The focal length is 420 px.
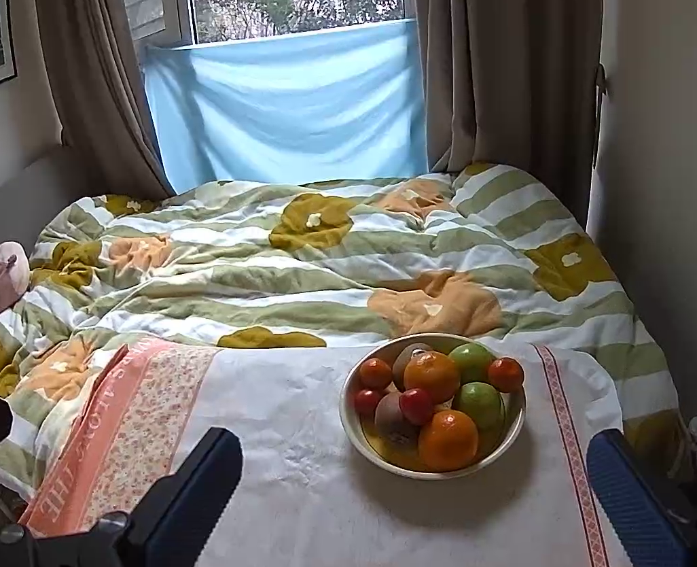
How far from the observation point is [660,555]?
54 mm

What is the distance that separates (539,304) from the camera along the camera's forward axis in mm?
810

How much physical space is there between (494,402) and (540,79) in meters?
1.227

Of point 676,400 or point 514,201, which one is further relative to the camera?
point 514,201

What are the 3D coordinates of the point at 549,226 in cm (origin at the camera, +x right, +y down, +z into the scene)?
(53.2, -16.2, 101.5)

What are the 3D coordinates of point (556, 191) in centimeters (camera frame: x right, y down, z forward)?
(76.1, -35.9, 139.4)

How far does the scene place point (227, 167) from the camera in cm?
168.1

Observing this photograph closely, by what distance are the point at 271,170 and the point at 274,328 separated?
0.982 m

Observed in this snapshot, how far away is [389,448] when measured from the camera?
1.331 ft

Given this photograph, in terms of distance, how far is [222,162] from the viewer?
1673mm

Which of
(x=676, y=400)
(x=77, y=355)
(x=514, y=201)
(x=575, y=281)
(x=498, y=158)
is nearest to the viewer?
(x=676, y=400)

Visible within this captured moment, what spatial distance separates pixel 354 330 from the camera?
2.741 feet

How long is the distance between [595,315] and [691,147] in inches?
20.24

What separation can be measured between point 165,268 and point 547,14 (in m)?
1.403

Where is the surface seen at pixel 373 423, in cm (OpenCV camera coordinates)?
(2.5, 15.2, 43.5)

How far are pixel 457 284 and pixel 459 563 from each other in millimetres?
657

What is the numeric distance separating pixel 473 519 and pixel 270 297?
0.732 meters

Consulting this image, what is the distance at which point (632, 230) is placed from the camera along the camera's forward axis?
1.043 meters

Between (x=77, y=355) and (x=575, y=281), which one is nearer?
(x=575, y=281)

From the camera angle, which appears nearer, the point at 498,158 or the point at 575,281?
the point at 575,281

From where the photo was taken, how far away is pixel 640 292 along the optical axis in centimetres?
101.2

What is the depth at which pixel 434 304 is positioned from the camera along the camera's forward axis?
86.7cm

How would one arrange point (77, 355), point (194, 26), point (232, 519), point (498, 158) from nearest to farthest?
point (232, 519) < point (77, 355) < point (498, 158) < point (194, 26)
